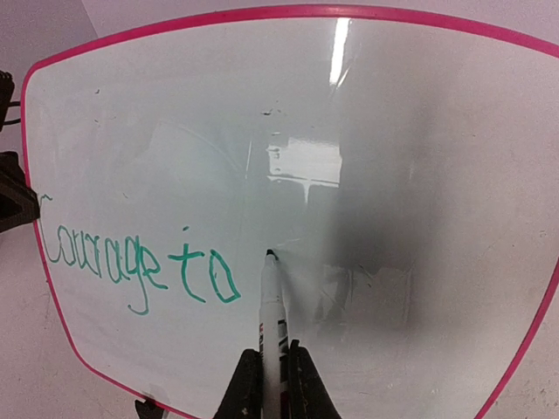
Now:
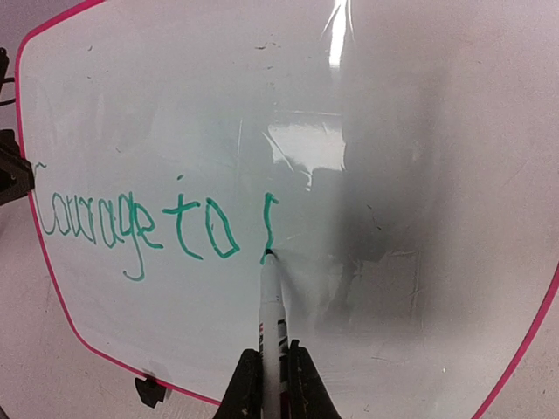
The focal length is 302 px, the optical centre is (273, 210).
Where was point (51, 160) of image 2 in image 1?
[58, 194]
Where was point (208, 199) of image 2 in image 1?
[212, 250]
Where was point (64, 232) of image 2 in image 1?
[69, 263]
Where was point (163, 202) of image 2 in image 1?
[169, 249]
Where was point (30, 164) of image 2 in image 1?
[35, 194]
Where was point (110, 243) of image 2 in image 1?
[116, 279]
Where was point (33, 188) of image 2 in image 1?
[38, 217]
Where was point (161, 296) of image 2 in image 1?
[164, 330]
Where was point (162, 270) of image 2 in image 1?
[166, 307]
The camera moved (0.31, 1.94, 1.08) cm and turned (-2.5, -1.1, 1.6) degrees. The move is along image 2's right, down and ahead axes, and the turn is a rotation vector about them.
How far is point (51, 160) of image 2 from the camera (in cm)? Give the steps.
Same point in image 1: (58, 194)
Lens distortion: too large to triangulate
Depth by eye ≈ 16.4 cm
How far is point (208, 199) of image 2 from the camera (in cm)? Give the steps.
Same point in image 1: (212, 250)
Lens distortion: small
With the camera's turn undone = (212, 250) rotated by (2.5, 1.1, -1.6) degrees = (219, 238)
Parallax in y = 238 - 199 = 39 px
Pixels from centre = 238 - 210 = 28 px
Depth = (focal length × move down - pixels from centre × move ahead) / parallax = (302 × 1.94 - 28 × 1.08) / 39 = (585.88 - 30.24) / 39 = 555.64 / 39 = 14.2 cm
